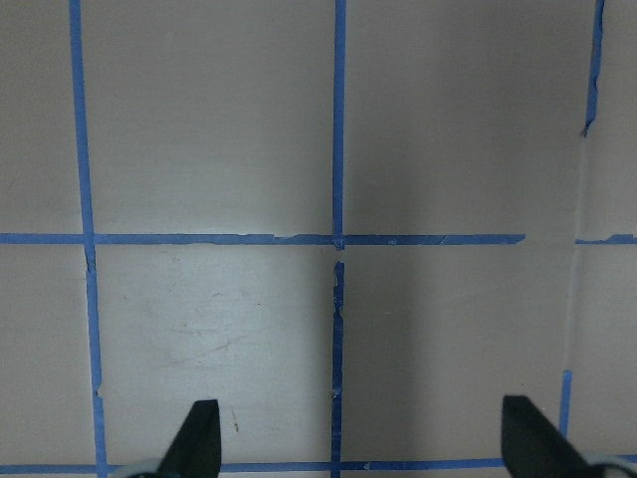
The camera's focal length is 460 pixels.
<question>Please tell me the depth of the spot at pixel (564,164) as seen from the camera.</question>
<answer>0.454 meters.</answer>
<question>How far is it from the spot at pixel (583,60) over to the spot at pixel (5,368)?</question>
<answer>0.641 meters.</answer>
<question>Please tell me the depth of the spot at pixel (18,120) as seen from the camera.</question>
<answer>0.427 meters.</answer>
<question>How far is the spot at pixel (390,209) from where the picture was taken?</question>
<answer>0.452 meters.</answer>
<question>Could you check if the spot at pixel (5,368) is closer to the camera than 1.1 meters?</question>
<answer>Yes.</answer>
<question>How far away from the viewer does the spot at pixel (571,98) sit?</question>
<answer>0.445 meters.</answer>
